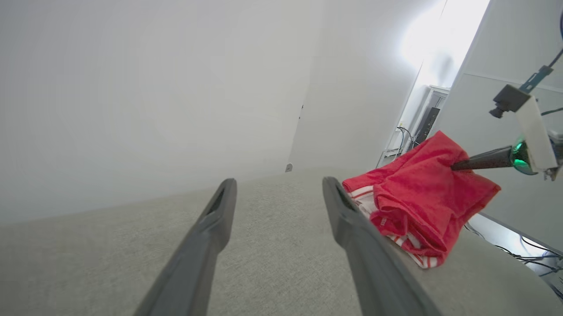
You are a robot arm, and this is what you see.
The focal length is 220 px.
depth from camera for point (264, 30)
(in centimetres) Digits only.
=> 47
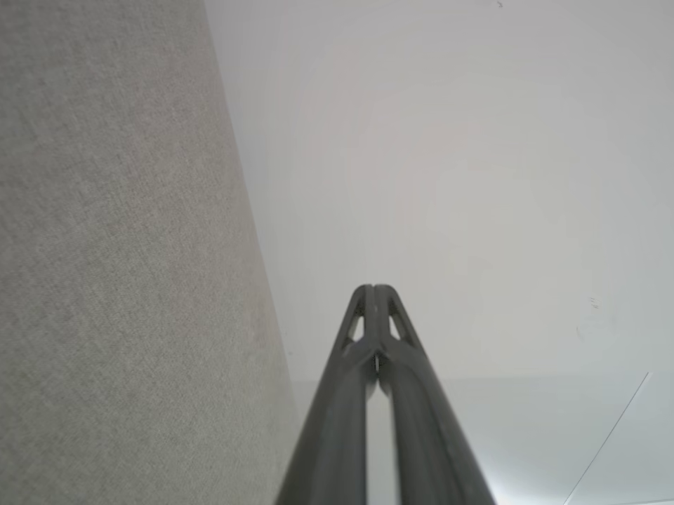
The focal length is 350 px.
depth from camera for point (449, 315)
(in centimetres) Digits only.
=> 71
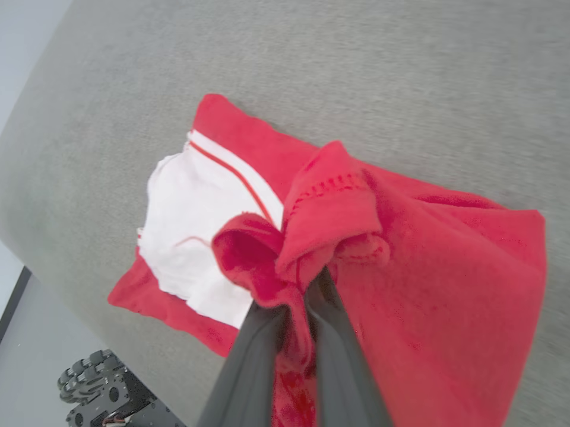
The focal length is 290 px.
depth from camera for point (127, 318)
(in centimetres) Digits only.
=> 26
